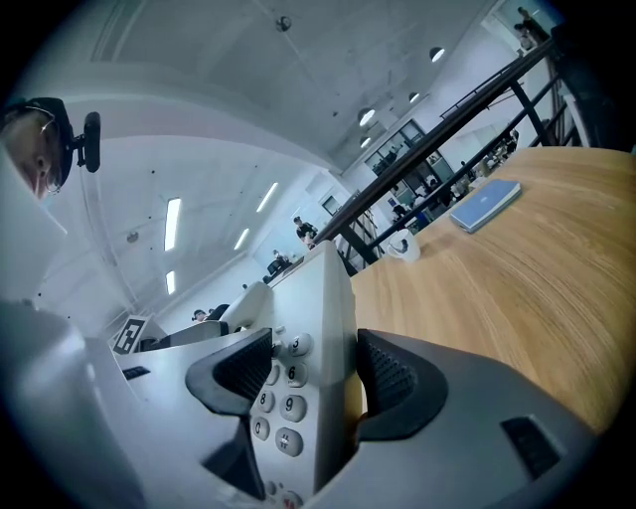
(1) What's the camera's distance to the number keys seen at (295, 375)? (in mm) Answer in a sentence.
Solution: The number keys seen at (295, 375) sits 75 mm from the camera.
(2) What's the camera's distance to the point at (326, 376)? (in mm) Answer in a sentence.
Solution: The point at (326, 376) sits 64 mm from the camera.
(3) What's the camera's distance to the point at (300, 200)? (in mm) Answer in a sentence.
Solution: The point at (300, 200) sits 5202 mm from the camera.
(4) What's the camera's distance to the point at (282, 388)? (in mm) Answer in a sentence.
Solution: The point at (282, 388) sits 75 mm from the camera.
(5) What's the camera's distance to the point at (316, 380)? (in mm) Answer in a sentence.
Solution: The point at (316, 380) sits 64 mm from the camera.
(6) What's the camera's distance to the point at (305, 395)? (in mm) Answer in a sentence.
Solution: The point at (305, 395) sits 63 mm from the camera.
